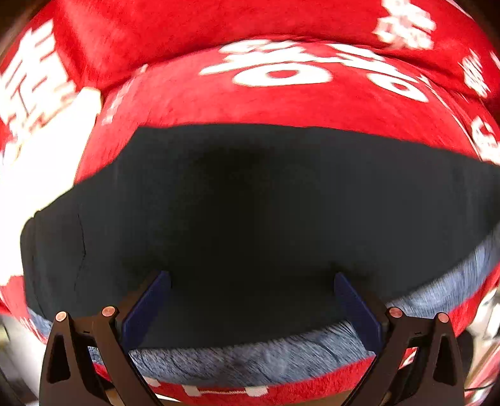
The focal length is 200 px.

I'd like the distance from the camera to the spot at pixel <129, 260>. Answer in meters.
0.108 metres
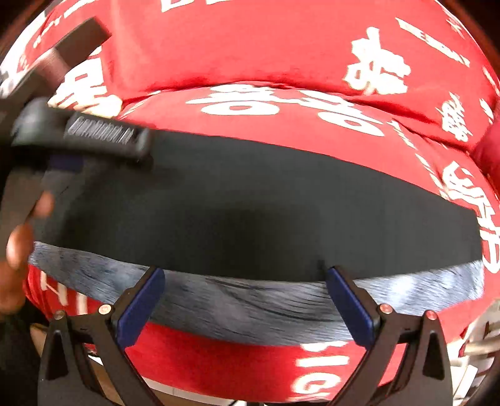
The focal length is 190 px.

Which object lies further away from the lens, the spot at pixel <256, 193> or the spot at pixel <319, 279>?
the spot at pixel <256, 193>
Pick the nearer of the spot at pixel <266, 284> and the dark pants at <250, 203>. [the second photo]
the spot at pixel <266, 284>
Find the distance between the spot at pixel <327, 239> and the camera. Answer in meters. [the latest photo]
0.143 metres
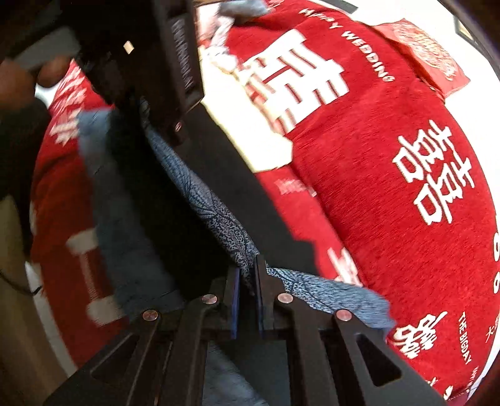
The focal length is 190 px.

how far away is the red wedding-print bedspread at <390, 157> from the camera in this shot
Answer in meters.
0.345 metres
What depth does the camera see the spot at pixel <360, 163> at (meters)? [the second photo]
0.218 metres
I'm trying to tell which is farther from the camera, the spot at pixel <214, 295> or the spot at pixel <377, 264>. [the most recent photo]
the spot at pixel <377, 264>
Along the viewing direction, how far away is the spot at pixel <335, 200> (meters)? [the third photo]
0.429 metres
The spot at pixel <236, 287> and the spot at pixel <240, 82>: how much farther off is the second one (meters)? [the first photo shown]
0.102 metres
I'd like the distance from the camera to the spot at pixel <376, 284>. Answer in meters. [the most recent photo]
0.383 metres
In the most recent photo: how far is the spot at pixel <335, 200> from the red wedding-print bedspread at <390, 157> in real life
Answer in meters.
0.183 metres
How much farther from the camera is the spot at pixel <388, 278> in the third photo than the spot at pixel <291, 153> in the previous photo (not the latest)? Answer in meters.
0.179 metres
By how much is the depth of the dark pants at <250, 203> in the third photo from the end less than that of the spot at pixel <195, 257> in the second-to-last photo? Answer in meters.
0.025 metres
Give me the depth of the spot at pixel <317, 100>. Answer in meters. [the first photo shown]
0.179 metres
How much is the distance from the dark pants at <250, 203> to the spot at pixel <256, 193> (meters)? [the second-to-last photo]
0.011 metres
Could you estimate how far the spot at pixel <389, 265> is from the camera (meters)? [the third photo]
0.355 metres
